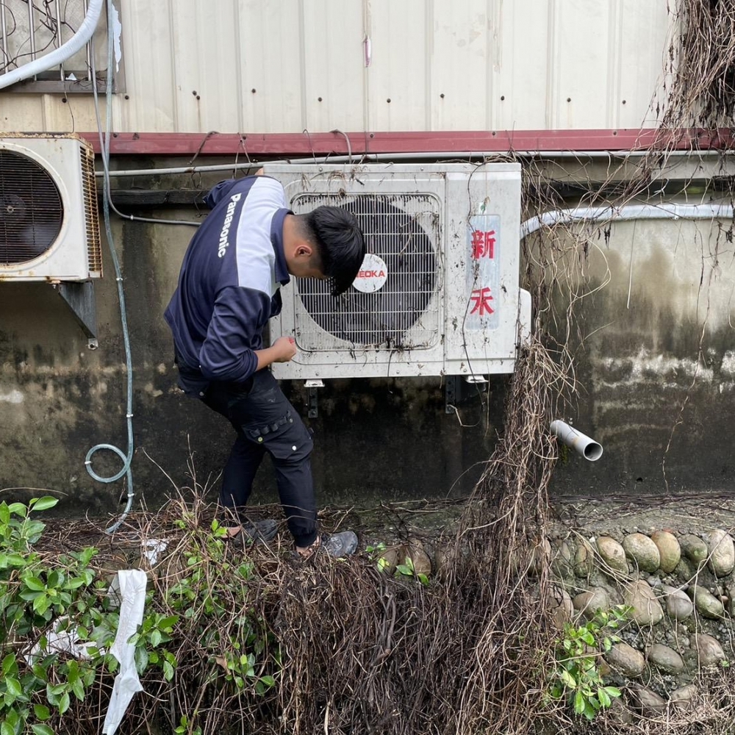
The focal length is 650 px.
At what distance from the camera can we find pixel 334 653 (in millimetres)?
2752

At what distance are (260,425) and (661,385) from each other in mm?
2540

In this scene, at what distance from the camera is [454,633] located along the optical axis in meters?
2.86

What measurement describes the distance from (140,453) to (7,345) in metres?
0.96

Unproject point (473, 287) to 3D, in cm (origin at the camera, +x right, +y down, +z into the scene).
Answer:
(54, -41, 329)

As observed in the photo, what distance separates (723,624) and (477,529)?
4.81 feet

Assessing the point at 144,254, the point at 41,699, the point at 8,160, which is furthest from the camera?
the point at 144,254

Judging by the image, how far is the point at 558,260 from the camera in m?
3.81

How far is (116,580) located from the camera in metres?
2.63

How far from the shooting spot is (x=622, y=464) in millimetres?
4066

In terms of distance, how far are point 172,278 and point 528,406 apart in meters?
2.10

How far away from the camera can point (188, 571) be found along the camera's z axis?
2699 millimetres

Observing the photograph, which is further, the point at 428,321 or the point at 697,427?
the point at 697,427

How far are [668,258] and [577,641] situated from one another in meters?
2.32

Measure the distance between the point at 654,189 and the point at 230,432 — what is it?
2.91 metres

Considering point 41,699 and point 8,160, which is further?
point 8,160

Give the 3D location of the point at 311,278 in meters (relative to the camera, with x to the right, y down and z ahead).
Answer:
(-0.27, -0.43, 3.07)

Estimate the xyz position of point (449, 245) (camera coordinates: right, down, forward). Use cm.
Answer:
(41, -61, 325)

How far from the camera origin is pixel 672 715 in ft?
9.90

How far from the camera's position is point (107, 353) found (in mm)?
3703

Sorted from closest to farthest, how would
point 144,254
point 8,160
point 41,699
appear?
1. point 41,699
2. point 8,160
3. point 144,254

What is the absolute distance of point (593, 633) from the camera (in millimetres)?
3094

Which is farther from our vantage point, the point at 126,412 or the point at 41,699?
the point at 126,412
